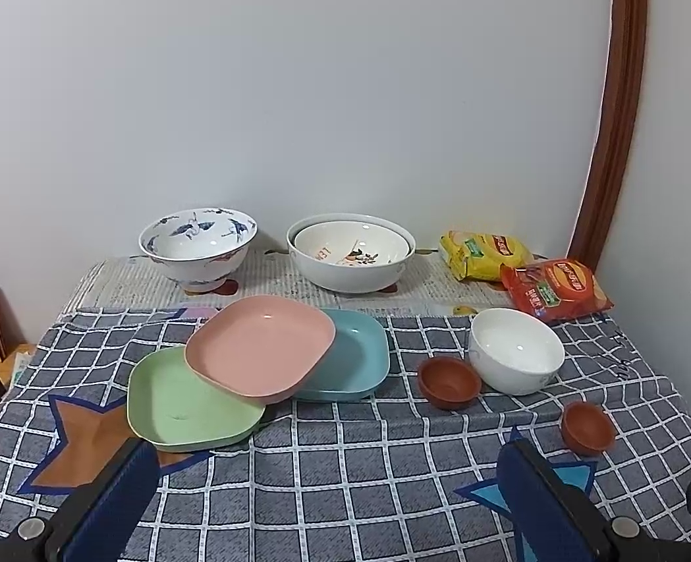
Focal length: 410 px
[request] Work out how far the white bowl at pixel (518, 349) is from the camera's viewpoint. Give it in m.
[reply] Depth: 0.484 m.
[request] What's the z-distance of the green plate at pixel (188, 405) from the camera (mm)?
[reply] Estimated at 392 mm.
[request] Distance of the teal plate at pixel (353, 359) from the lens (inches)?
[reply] 18.9 in or so.
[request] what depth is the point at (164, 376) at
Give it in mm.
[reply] That's 419 mm.
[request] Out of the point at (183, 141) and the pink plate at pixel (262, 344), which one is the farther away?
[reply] My answer is the point at (183, 141).
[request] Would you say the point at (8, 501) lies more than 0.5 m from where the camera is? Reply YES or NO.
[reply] NO.
